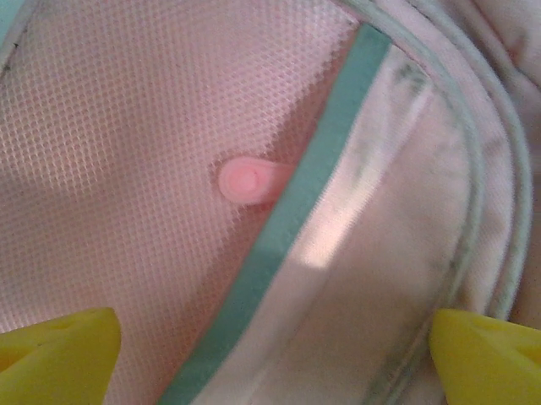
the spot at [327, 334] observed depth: 102 mm
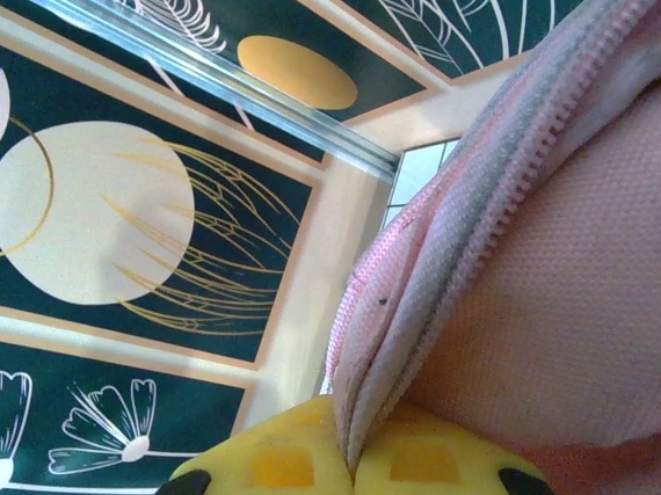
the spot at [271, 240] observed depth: 752 mm
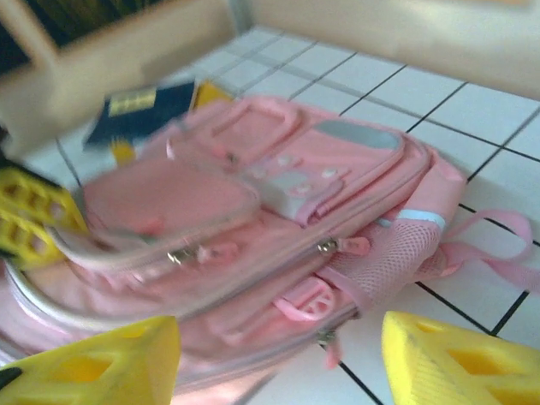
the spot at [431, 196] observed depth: 276 mm
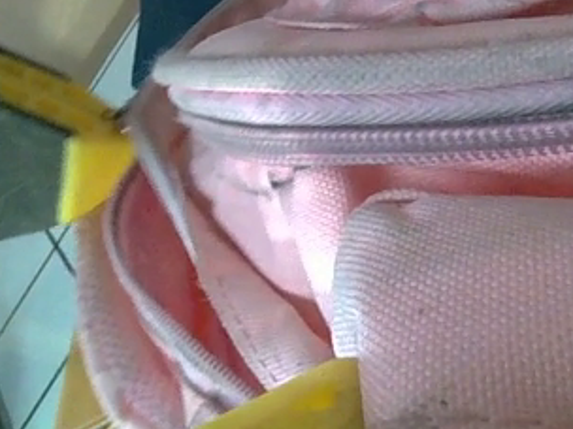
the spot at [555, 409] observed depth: 70 mm
